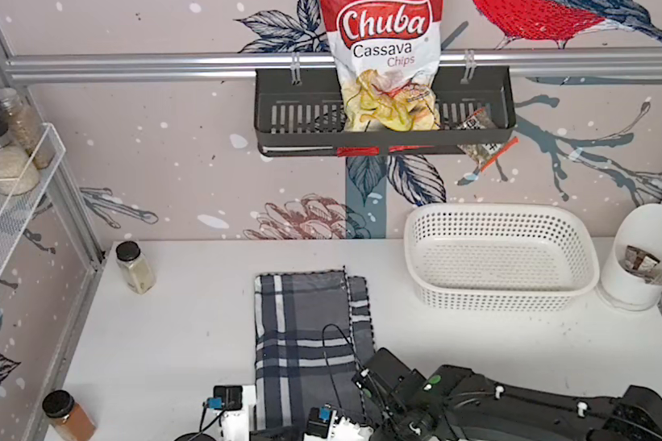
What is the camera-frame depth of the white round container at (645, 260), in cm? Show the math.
True span ~ 20.4 cm
Edge pixels: (632, 313), (658, 206)
Span in pixels = sqrt((658 - 632)**2 + (313 - 206)**2) = 110 px
Focal length ~ 590 px
Depth = focal length * true span / span in pixels = 590 * 20.4 / 110 = 109.4 cm
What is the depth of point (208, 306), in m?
1.132
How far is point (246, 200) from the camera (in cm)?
120.4
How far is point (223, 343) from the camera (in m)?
1.085
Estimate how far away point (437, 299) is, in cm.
109.0
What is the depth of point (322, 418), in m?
0.776
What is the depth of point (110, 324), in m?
1.120
